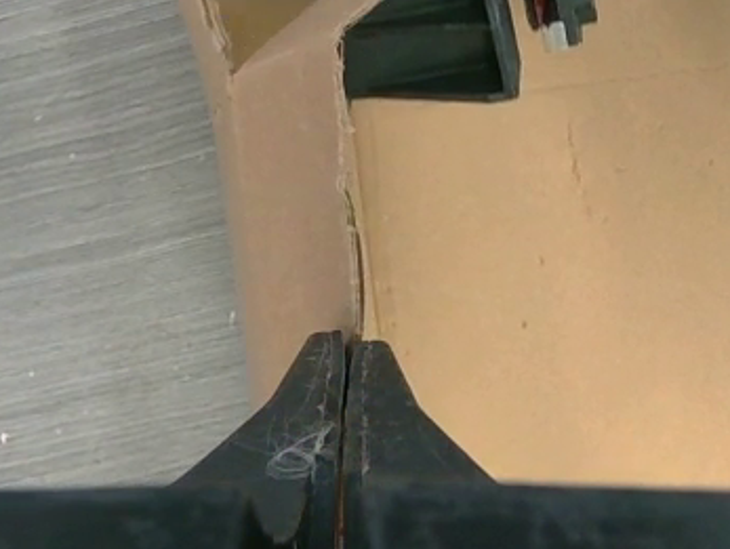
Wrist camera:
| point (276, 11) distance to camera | 35.6 cm |
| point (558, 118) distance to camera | 36.8 cm |
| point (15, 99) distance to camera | 36.3 cm |
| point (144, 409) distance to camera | 38.5 cm |
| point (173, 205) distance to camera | 37.1 cm |
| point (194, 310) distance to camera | 37.8 cm |
